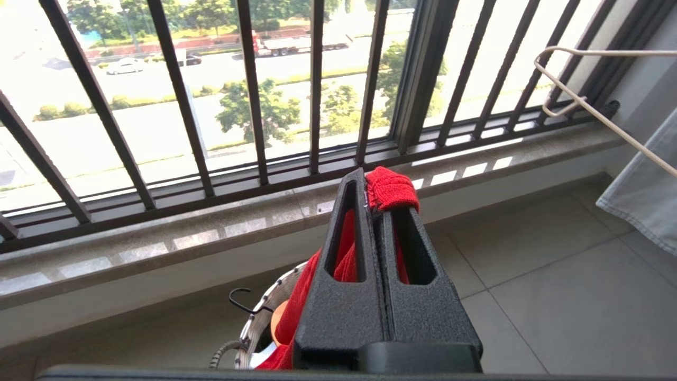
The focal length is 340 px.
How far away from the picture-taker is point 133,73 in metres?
0.599

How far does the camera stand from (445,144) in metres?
1.008

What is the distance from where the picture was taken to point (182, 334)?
91.4cm

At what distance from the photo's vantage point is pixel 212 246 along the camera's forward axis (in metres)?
0.797

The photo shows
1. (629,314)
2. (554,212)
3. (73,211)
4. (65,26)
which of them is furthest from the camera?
(554,212)

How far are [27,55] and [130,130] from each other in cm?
18.9

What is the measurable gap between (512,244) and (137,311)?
1.170m

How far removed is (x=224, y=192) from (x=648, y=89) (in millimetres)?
1359

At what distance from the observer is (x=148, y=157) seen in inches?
29.22

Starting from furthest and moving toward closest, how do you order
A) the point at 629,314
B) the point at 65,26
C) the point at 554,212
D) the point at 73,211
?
the point at 554,212 → the point at 629,314 → the point at 73,211 → the point at 65,26

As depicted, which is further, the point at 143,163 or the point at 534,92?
the point at 534,92

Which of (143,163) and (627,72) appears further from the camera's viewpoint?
(627,72)

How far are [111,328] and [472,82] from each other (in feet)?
3.795

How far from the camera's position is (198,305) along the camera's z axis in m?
0.958

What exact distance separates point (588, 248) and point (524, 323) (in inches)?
17.10

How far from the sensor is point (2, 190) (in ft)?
2.232

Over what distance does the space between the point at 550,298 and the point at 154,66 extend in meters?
1.217

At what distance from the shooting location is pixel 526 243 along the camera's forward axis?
3.951 feet

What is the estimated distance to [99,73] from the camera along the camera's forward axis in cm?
57.5

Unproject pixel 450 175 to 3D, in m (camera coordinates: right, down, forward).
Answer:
(0.324, -0.055, 1.012)

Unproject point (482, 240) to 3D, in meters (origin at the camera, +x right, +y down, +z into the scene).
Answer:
(0.496, 0.160, 1.196)

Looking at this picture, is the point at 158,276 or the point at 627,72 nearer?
the point at 158,276

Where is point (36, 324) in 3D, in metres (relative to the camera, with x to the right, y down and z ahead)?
(-0.693, 0.296, 0.778)
